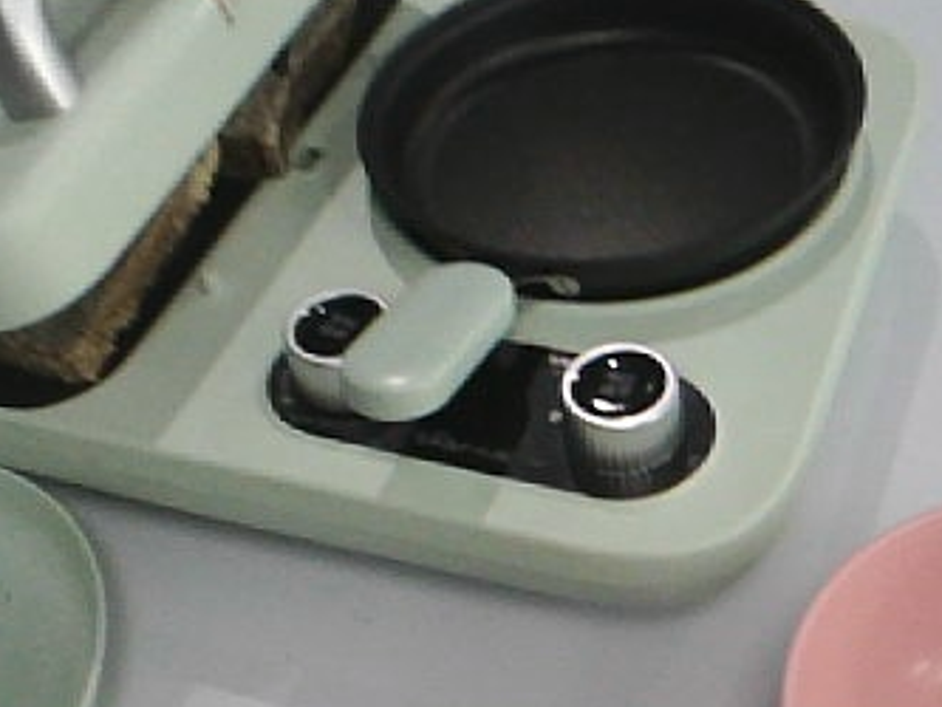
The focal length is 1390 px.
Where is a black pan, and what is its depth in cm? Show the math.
Position in the image: (601, 131)
Endpoints: (360, 130), (858, 130)
Size in pixels = 858 - 360 = 498 px
Physical size ≈ 15.9 cm
Distance = focal length × physical size / size in pixels = 1390 × 15.9 / 498 = 44.4 cm
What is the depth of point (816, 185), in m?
0.414
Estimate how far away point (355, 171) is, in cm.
47.0
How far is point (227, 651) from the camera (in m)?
0.422
